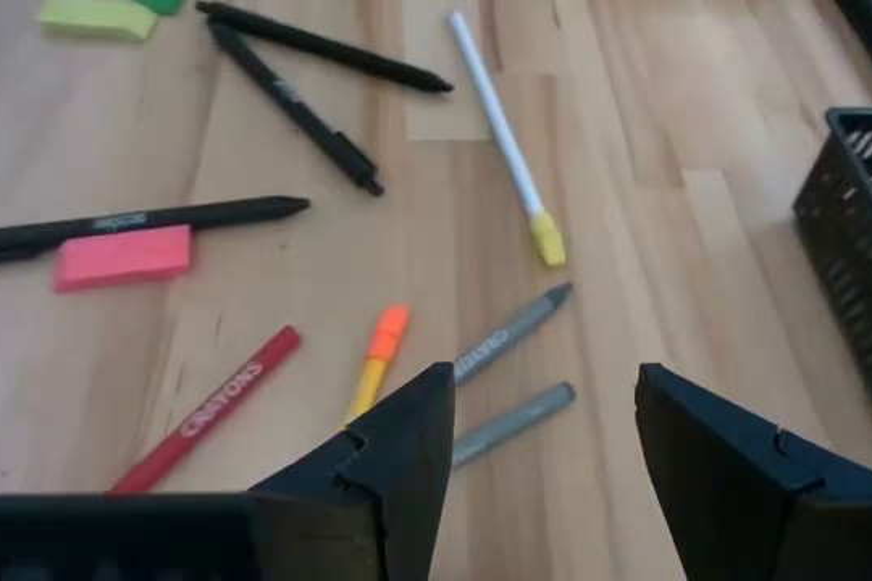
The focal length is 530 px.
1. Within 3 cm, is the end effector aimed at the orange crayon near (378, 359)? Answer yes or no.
No.
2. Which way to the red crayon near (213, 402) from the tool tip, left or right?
left
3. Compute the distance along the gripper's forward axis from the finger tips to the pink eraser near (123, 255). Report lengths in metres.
0.099
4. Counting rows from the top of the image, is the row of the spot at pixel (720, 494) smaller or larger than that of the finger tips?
Larger.
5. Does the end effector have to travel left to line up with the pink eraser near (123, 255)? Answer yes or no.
Yes.
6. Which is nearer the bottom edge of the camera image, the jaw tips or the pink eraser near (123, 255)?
The jaw tips.
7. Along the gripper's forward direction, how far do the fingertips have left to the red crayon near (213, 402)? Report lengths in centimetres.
6.3
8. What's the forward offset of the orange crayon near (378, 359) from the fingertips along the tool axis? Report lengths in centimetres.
7.8
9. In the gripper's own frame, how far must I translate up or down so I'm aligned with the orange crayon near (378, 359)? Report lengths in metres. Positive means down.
0.035
